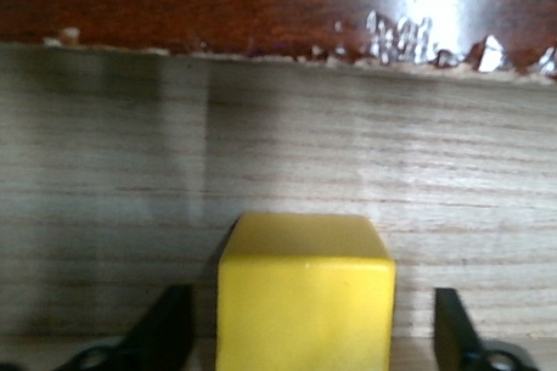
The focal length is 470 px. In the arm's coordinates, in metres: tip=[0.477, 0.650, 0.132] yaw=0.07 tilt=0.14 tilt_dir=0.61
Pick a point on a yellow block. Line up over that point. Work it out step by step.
Yellow block: at (305, 333)
Where the gripper would land: (317, 304)
Error right in the picture ≈ -0.005 m
Error up in the picture ≈ 0.004 m
Picture right, in the arm's axes = (cos(yaw), sin(yaw)) = (cos(0.07), sin(0.07)) = (0.998, 0.070)
Picture up, in the arm's axes = (-sin(yaw), cos(yaw)) = (-0.070, 0.998)
Move = error right × picture right + error up × picture up = -0.005 × (0.998, 0.070) + 0.004 × (-0.070, 0.998) = (-0.005, 0.004) m
New position = tip + move = (0.477, 0.650) + (-0.005, 0.004) = (0.472, 0.654) m
Distance to move = √((-0.005)² + 0.004²) = 0.006 m
Lined up before the move (within 0.02 m)? 0.006 < 0.02, so yes
